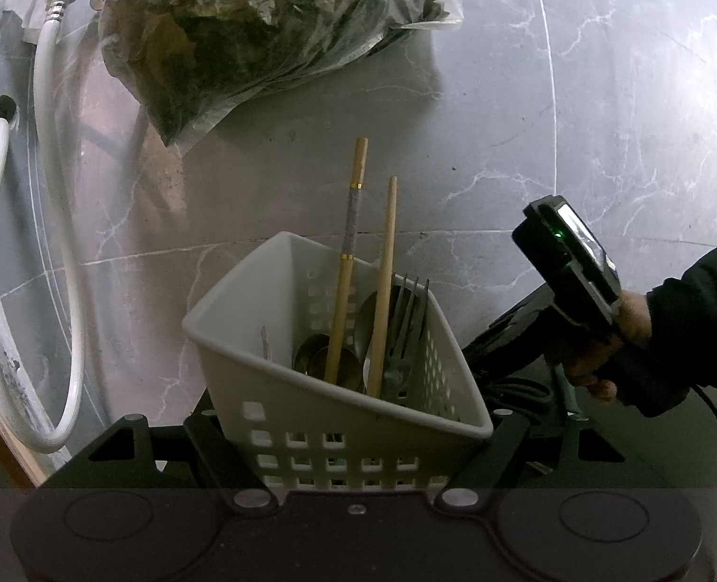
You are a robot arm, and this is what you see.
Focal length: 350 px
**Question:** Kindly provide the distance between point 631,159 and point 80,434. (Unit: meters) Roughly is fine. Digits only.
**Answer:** 0.92

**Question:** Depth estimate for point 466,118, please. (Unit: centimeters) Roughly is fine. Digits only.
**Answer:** 32

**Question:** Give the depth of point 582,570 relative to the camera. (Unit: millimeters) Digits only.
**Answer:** 31

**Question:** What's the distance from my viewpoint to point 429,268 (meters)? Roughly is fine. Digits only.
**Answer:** 0.38

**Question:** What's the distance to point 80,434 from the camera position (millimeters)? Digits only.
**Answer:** 432

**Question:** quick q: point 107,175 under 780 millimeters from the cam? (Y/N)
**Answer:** Y

